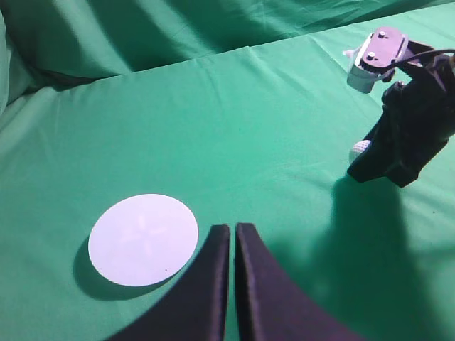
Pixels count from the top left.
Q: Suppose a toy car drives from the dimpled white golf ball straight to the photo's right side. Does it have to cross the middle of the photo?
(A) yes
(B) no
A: B
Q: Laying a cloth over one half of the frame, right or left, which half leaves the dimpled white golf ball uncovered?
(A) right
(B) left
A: B
